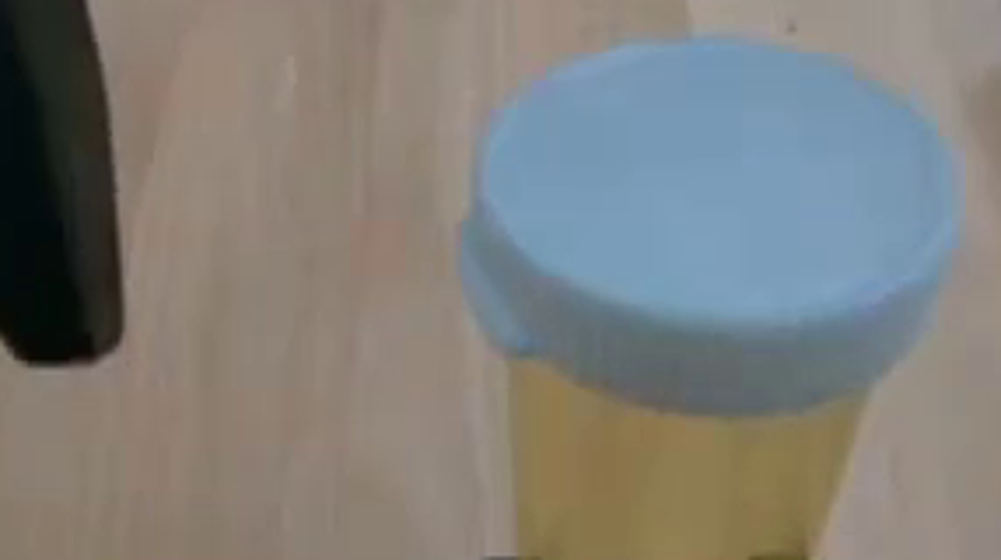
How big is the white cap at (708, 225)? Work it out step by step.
True size: about 2.4 cm
Edge pixels: (476, 182), (943, 270)
Size in the image = sqrt((943 - 476)^2 + (270 - 182)^2) = 475 px
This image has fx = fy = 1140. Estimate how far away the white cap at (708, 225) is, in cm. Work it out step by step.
Distance = focal length * true size / size in the image = 1140 * 2.4 / 475 = 5.8 cm
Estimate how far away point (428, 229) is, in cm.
26.1
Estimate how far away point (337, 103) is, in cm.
27.6
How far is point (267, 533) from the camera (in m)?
0.205
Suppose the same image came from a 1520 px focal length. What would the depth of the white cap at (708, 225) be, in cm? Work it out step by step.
Distance = focal length * true size / size in the image = 1520 * 2.4 / 475 = 7.7 cm
